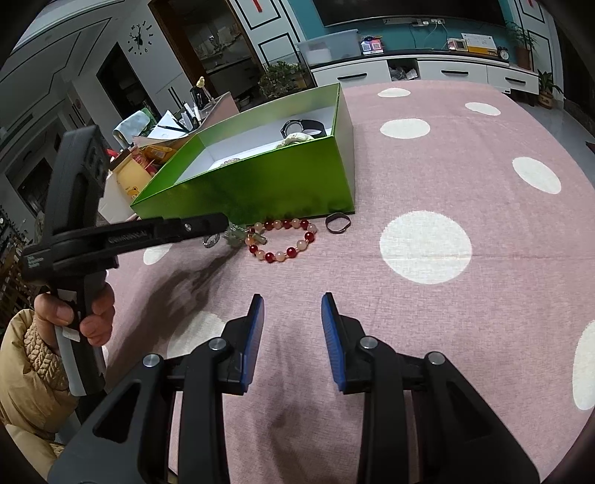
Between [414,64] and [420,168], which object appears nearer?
[420,168]

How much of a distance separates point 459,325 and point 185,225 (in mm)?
203

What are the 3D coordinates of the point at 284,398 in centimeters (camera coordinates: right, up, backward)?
(-0.6, -9.6, -11.6)

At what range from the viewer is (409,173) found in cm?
20.3

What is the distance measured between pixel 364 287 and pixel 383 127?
9.83 inches

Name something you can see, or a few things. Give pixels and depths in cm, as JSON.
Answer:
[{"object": "pink dotted tablecloth", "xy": [428, 179], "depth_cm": 18.9}]

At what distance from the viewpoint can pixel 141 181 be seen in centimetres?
40.8

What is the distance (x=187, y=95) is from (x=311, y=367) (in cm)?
304.2

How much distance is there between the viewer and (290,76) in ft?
5.309

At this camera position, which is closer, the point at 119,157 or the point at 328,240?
the point at 328,240

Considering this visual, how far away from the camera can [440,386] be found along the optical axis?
0.165ft

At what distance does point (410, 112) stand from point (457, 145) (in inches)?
5.04

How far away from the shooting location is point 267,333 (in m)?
0.151

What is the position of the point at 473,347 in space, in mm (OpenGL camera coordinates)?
(104, -61, -91)

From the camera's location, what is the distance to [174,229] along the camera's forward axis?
0.151m

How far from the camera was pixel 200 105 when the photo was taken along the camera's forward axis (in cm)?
52.8

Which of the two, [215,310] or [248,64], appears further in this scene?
[248,64]

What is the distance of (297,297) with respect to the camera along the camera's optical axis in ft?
0.531
